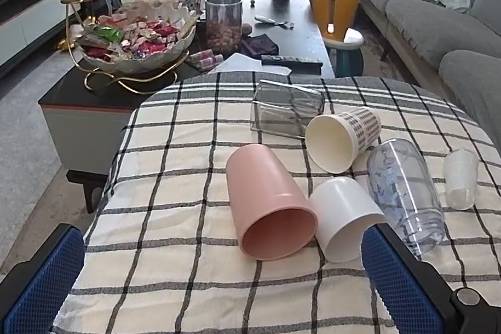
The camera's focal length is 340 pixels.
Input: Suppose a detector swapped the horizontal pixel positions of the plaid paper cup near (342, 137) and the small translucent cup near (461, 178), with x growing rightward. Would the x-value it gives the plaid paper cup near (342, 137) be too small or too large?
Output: too large
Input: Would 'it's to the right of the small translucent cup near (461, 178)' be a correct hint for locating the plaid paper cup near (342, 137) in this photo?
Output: no
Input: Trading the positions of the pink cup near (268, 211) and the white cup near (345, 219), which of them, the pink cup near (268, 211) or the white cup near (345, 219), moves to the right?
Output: the pink cup
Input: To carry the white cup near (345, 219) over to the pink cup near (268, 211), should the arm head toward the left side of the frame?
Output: yes
